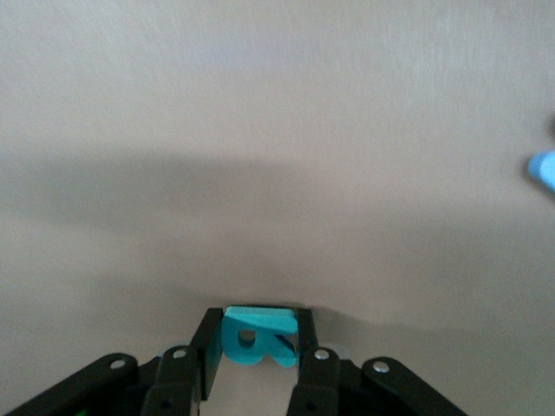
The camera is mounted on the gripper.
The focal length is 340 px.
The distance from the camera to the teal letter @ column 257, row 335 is 5.9 inches.
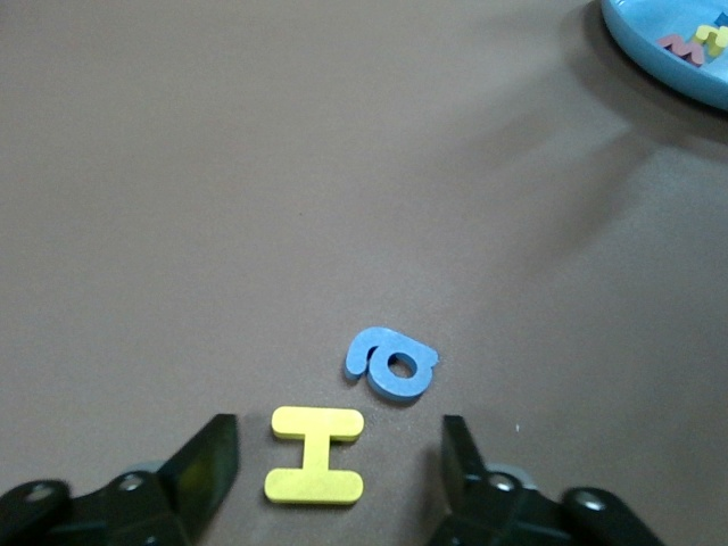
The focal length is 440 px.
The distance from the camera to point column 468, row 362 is 7.0 inches.
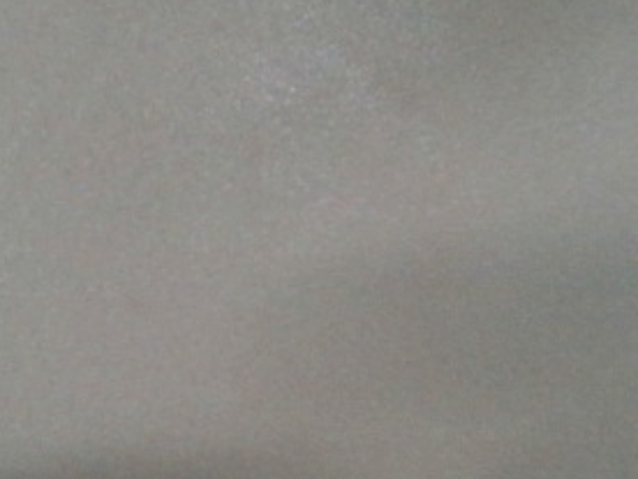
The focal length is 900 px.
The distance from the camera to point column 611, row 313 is 6.6 inches.
